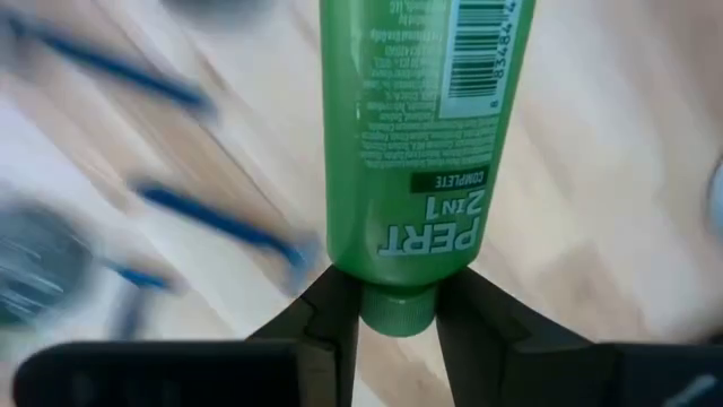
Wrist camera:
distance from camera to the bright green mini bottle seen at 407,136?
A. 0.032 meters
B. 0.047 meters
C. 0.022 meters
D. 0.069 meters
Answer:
D
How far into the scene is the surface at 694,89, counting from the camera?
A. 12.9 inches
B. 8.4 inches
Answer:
B
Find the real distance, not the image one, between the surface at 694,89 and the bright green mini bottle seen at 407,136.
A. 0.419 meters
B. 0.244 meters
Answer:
B
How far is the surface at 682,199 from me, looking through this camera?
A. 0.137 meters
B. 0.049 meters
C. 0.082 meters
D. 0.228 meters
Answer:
D
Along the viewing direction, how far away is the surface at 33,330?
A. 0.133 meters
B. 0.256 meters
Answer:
B
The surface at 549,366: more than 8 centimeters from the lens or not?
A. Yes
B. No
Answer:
B
